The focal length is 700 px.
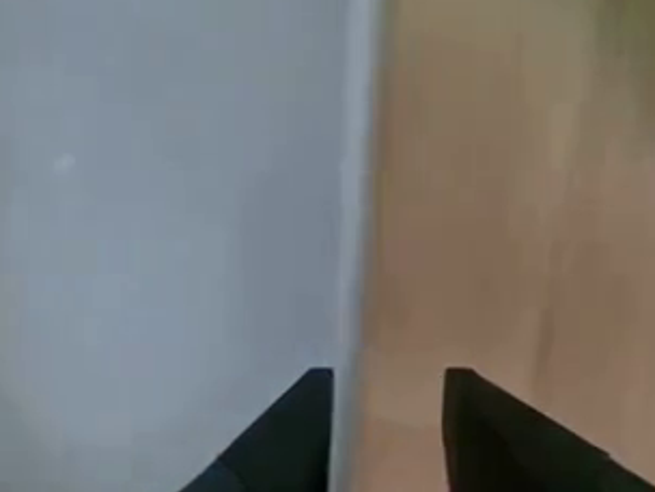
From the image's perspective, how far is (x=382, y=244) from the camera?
13.9 centimetres

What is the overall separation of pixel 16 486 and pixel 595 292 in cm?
13.5

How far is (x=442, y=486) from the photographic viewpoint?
5.66 inches

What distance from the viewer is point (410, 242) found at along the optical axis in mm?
138

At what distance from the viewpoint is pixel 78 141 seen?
0.481 ft

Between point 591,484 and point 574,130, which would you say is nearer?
point 591,484

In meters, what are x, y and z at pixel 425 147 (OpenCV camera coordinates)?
(0.019, -0.019, 0.136)

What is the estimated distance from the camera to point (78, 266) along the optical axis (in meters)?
0.15

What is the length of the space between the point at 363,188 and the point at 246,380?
0.156ft

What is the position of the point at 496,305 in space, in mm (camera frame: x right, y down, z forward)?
(33, 12, 137)

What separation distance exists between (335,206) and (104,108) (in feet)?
0.17

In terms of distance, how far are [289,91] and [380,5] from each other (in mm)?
24

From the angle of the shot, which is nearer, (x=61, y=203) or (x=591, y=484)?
(x=591, y=484)

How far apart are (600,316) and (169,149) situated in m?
0.09

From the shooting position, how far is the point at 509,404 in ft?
0.29

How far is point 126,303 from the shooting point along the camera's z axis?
15.0 cm

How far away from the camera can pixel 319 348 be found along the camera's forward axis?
144 mm

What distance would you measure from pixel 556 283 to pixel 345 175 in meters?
0.05

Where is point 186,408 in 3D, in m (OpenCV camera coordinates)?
(-0.031, 0.035, 0.151)

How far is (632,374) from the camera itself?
134 mm

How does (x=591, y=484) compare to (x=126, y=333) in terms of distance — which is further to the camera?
(x=126, y=333)
